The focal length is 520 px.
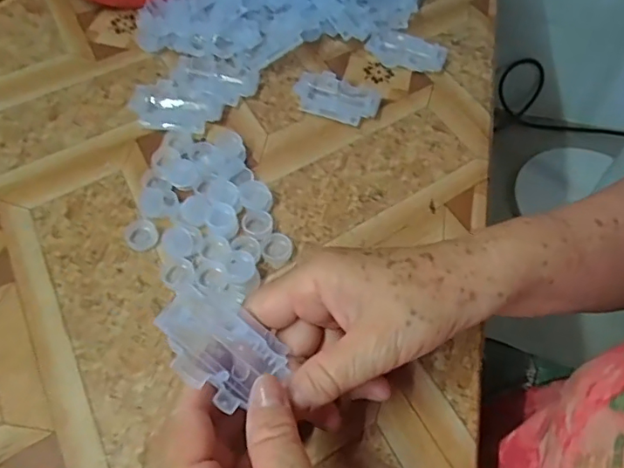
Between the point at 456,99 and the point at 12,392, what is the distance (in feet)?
1.29

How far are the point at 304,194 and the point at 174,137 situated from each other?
114 mm

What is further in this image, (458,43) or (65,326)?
(458,43)

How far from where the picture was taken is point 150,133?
0.42 m

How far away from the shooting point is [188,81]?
1.475 ft

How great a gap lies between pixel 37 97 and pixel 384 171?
0.29 meters

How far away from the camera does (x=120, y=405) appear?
0.979 ft

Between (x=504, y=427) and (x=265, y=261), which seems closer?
(x=265, y=261)

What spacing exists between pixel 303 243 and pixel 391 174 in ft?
0.31

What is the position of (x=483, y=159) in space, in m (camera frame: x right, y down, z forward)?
(0.136, -0.059, 0.408)

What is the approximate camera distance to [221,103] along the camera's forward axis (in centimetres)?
43.5

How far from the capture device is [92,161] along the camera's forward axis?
403 millimetres

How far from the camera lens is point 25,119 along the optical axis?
43.1 centimetres

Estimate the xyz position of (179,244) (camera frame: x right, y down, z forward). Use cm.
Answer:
(-8.8, 0.7, 35.3)

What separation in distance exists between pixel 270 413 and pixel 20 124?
1.103 feet

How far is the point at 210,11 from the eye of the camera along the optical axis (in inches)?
18.79

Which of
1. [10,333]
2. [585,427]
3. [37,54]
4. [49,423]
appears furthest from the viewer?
[37,54]

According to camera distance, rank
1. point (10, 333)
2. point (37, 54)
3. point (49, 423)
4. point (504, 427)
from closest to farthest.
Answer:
1. point (49, 423)
2. point (10, 333)
3. point (504, 427)
4. point (37, 54)

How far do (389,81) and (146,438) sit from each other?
348mm

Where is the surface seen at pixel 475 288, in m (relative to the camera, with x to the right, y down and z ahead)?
(0.079, 0.026, 0.248)

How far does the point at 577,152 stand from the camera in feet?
4.89

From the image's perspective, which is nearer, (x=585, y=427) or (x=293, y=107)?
(x=585, y=427)

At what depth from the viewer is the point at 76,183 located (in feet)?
1.29
